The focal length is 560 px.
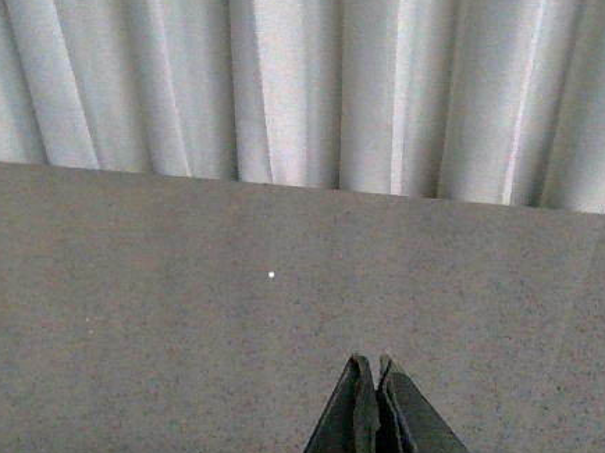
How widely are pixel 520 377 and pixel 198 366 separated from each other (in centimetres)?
25.7

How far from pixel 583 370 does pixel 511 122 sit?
0.321 m

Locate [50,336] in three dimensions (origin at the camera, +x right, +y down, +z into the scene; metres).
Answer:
(-0.216, 0.095, 0.476)

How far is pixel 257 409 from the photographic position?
0.401 metres

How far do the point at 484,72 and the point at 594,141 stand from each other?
0.151 m

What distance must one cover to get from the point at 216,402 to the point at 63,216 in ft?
1.240

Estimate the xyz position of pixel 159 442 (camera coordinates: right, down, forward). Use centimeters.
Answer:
(-9.8, 14.8, 37.5)

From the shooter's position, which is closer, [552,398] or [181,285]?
[552,398]

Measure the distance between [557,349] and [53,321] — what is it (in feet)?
1.439

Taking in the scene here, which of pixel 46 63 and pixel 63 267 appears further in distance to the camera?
pixel 46 63

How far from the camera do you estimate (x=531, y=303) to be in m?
0.514

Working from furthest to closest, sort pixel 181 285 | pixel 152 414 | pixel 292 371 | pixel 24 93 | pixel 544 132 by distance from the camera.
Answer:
pixel 24 93
pixel 544 132
pixel 181 285
pixel 292 371
pixel 152 414

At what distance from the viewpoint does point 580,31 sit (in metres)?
0.604

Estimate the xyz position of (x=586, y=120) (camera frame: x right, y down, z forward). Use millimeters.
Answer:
(324, -121, 627)

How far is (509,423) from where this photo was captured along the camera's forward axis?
1.262 ft

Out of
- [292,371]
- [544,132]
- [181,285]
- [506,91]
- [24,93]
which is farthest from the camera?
[24,93]

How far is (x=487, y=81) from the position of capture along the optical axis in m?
0.626

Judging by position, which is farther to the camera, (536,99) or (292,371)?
(536,99)

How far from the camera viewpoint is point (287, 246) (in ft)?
2.011

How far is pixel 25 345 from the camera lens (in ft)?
1.532

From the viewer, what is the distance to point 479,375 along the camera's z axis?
42.8 cm

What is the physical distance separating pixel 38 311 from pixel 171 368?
156 millimetres

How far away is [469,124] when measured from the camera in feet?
2.170
